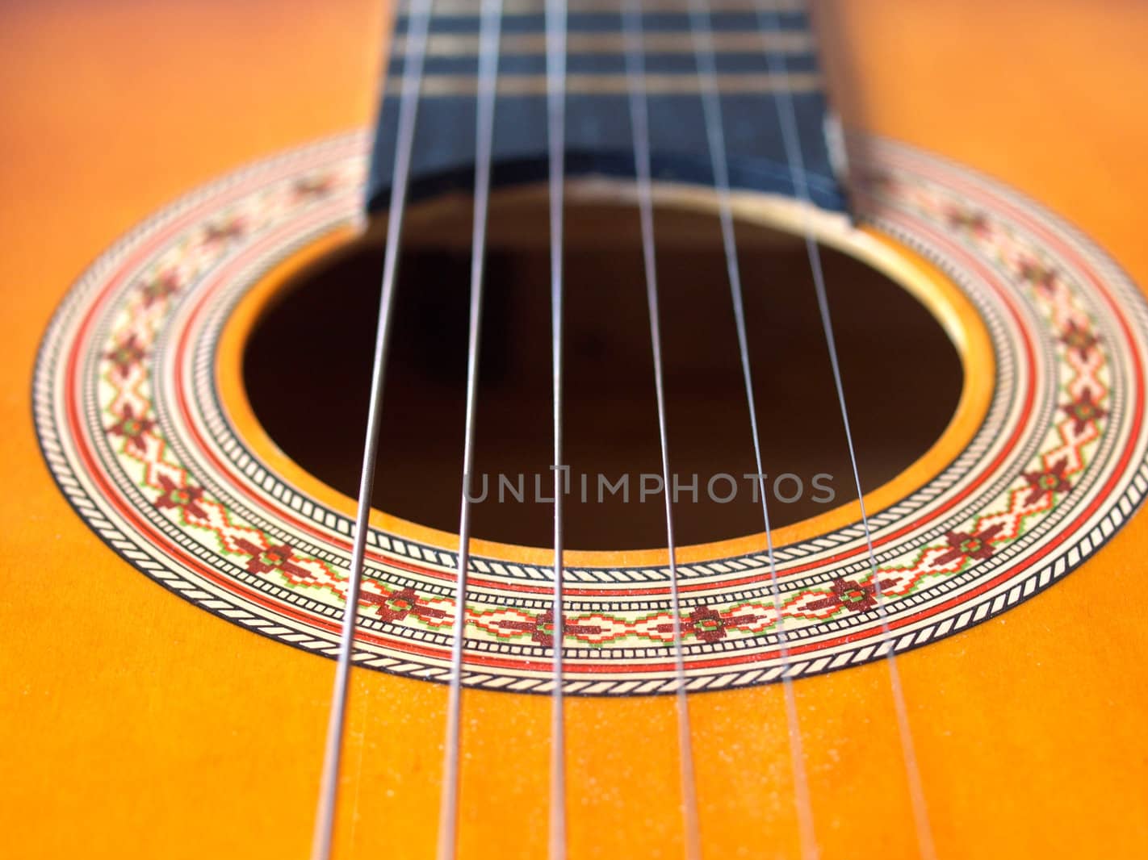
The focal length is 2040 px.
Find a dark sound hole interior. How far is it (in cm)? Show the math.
Location: (601, 380)
Edge pixels: (245, 369), (957, 385)
Span in the image = √((957 - 245)² + (385 - 369)²) = 712 px
Physical span ≈ 8.5 cm
Distance = focal length · physical span / span in the image = 2040 · 8.5 / 712 = 24.4 cm
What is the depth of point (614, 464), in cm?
23.3
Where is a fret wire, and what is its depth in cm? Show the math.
Location: (607, 83)
Edge pixels: (387, 87), (817, 83)
Span in the image = √((817 - 387)² + (87 - 83)²) = 430 px
Physical span ≈ 5.9 cm
Distance = focal length · physical span / span in the image = 2040 · 5.9 / 430 = 28.0 cm
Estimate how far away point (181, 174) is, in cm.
27.0
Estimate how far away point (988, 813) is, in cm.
19.7
